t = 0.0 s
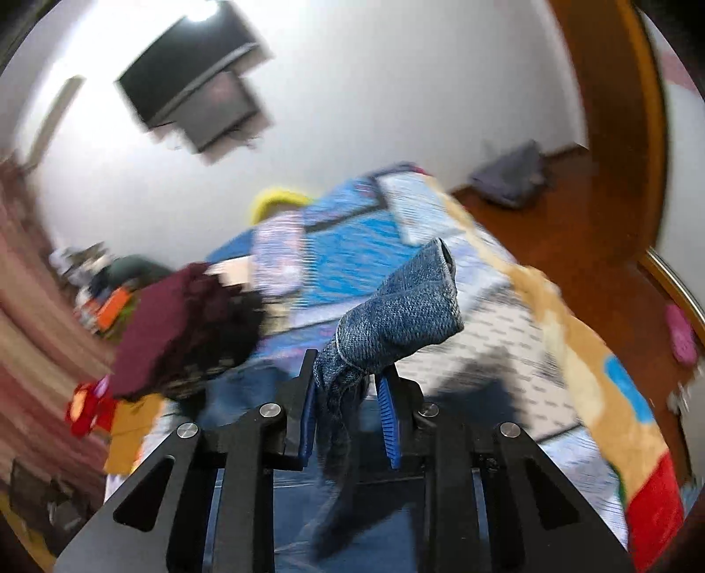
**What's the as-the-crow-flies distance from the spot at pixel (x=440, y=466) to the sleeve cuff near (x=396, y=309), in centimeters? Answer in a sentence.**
It's about 4.8 centimeters.

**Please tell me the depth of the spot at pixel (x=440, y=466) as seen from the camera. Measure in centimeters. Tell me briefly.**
5.2 centimeters.

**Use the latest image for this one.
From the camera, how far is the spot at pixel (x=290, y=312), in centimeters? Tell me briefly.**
Roughly 48.2 centimeters from the viewpoint.

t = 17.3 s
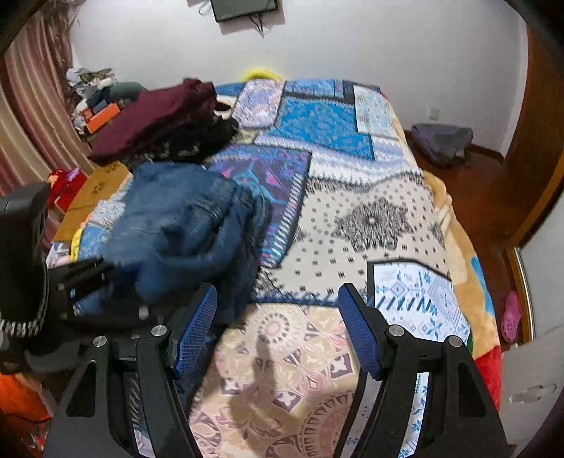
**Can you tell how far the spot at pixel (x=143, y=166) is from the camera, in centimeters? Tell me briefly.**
About 32.5 centimeters.

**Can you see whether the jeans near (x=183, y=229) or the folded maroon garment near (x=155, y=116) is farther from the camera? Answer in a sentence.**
The farther one is the folded maroon garment.

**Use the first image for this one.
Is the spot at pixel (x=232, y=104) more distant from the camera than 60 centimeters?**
Yep.

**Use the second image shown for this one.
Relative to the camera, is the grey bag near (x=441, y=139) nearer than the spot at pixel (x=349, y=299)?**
Nope.

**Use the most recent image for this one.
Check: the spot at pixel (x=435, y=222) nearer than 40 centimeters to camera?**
Yep.

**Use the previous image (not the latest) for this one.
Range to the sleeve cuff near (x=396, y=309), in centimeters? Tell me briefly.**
Approximately 8.4 centimeters.

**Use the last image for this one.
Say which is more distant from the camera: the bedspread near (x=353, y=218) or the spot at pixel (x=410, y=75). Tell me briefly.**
Looks like the spot at pixel (x=410, y=75).

